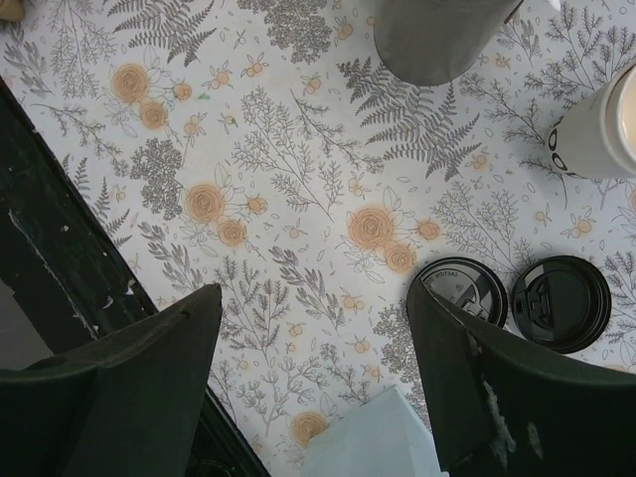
> Check the distance from my fingertips to the round black plastic lid at x=561, y=298. Measure in cm. Digits only.
32.4
> Which way is the cup at x=590, y=146 from the gripper, left or right?
right
> Moving forward 8 cm along where it's aimed, does the hand stay short of the cup at x=590, y=146? Reply YES or NO.
YES
